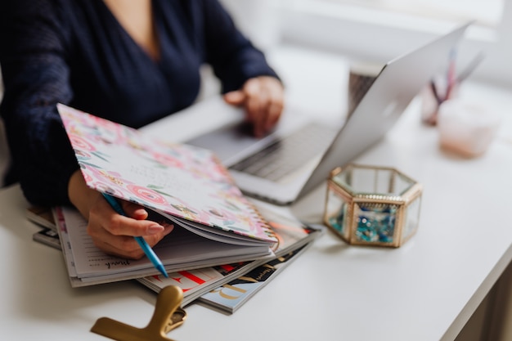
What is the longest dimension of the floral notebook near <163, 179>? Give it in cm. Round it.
Around 25 cm, longest side.
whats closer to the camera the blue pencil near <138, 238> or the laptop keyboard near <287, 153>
The blue pencil sits closer.
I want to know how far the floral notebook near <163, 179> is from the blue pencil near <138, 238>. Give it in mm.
Looks like 86 mm.
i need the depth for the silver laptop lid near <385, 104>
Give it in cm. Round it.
I'd estimate 107 cm.
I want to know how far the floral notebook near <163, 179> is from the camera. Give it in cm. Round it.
I'd estimate 98 cm.
